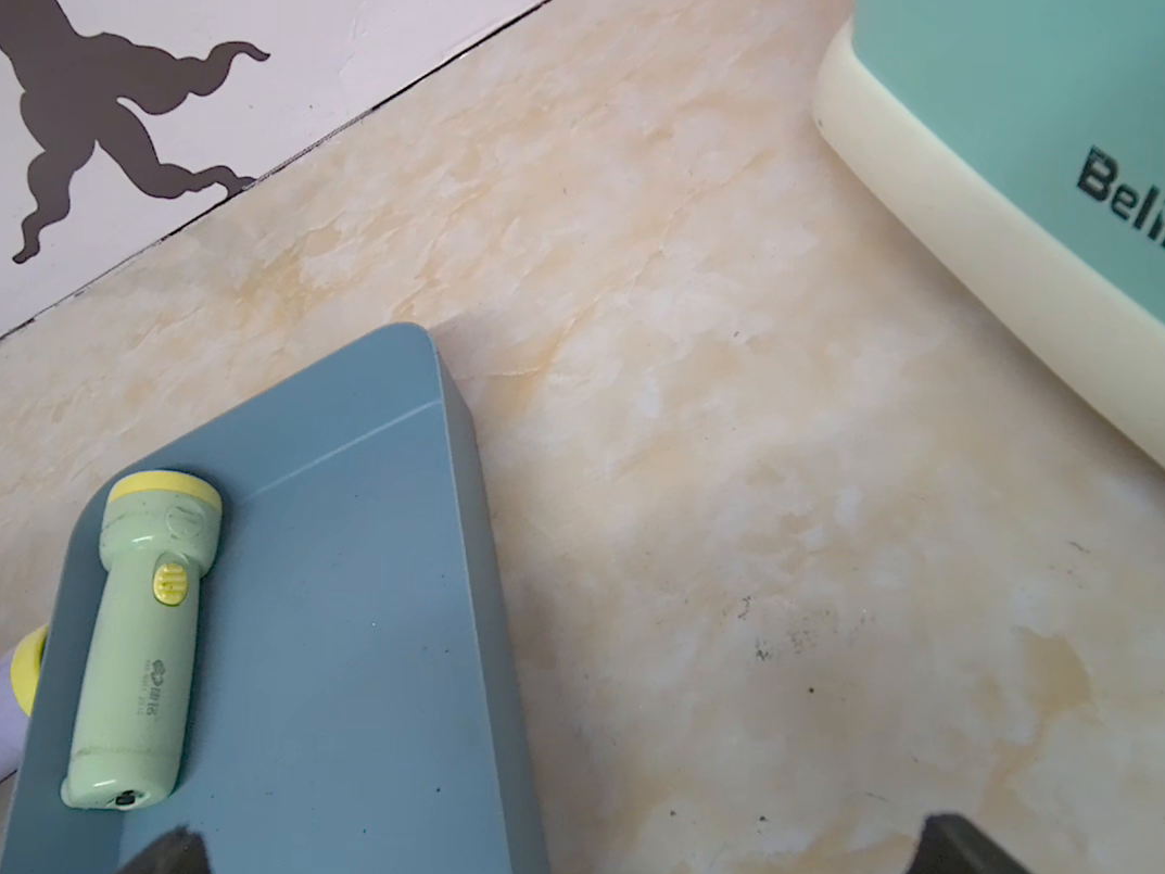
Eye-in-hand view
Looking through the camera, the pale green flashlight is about 12 inches away.
